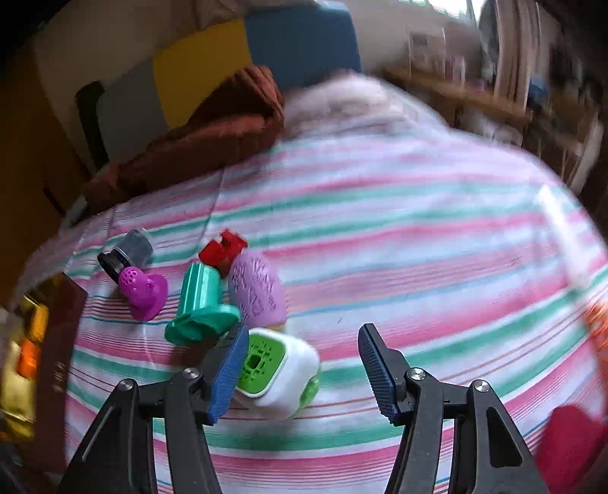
Depth check: which is nearer the camera, the white-and-green box at [281, 368] or the spot at pixel [306, 160]?
Answer:
The white-and-green box at [281, 368].
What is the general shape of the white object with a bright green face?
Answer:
It is a box-like shape with rounded corners and edges.
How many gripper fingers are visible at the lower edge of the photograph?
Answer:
Two gripper fingers are visible.
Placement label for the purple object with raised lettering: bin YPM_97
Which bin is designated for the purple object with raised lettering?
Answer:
The designated bin is YPM_97.
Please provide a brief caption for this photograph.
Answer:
Gripper above colourful objects on a striped bedspread
How far away does the black cylinder at [129, 252] sit from the point where this was shot?
Answer:
8.1 in.
